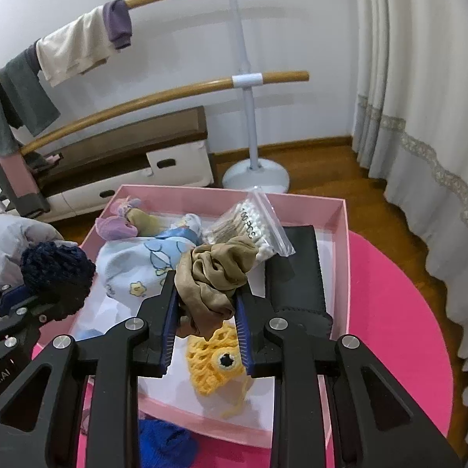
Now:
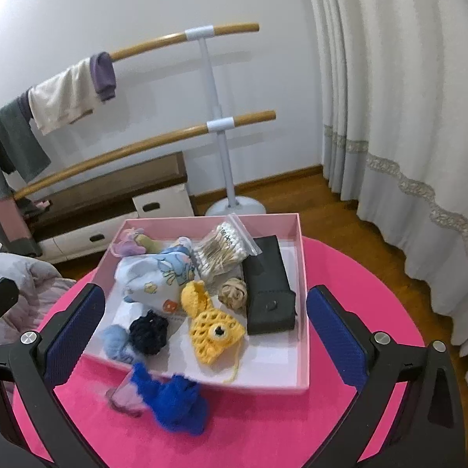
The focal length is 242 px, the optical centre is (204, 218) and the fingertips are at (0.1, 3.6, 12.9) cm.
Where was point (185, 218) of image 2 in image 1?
[197, 188]
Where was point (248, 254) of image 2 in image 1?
[275, 252]
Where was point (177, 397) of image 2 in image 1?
[157, 448]
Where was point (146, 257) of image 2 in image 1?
[137, 242]
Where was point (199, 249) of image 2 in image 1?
[210, 234]
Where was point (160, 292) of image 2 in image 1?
[150, 294]
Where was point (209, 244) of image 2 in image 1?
[223, 229]
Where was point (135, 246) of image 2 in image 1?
[124, 226]
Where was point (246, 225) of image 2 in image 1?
[275, 208]
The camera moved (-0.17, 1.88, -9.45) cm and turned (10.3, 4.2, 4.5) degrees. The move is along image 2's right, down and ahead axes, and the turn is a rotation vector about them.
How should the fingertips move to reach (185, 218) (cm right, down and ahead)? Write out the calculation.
Match in image 1: (197, 188)
Lens distortion: small
Corrected for the turn = (197, 188) rotated by (-10.3, -4.2, -4.5) degrees = (179, 233)
Shift in y = 233 - 218 = 15 px
Pixels from centre = 233 - 218 = 15 px
Depth = (focal length × move down - pixels from centre × move ahead) / shift = (242 × 1.88 - 15 × (-9.45)) / 15 = (454.96 - (-141.75)) / 15 = 596.71 / 15 = 39.8 cm
Right of the camera = (x - centre x) × depth / focal length = (185 - 204) × 39.8 / 242 = -3.1 cm
Down from the camera = (y - centre y) × depth / focal length = (218 - 218) × 39.8 / 242 = 0.0 cm
Offset = (right, down, depth) - fingertips = (-3.1, 0.0, 39.8) - (0.1, 3.6, 12.9) = (-3.2, -3.6, 26.9) cm
If I closed now, would that point be between the fingertips? no
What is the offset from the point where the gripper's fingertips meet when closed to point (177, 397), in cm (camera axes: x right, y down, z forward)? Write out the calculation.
Match in image 1: (157, 448)
Lens distortion: too large to triangulate
Depth ≈ 17.0 cm
Right of the camera ≈ -2.4 cm
Down from the camera ≈ 16.0 cm
Offset = (right, down, depth) - fingertips = (-2.4, 16.0, 17.0) - (0.1, 3.6, 12.9) = (-2.5, 12.4, 4.1) cm
If I closed now, would that point be between the fingertips? no
